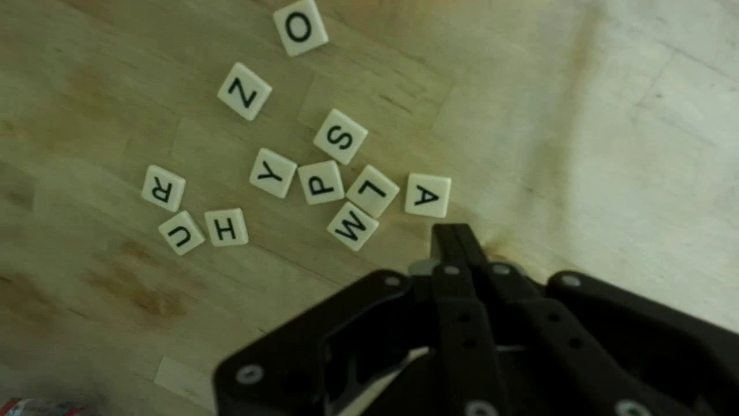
the loose blocks at (320,182)_width: 1.9 cm.
depth at the loose blocks at (320,182): 19.7 cm.
viewer distance to the block at (427,195): 19.1 cm.
